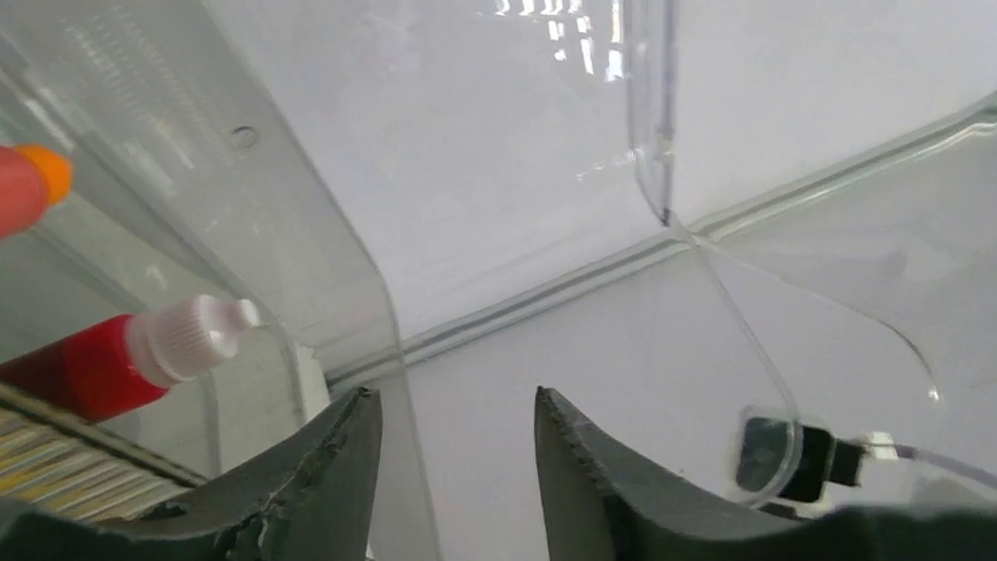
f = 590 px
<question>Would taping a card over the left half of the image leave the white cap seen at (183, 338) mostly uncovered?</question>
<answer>no</answer>
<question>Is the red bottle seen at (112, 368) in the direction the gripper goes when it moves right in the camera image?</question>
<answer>no</answer>
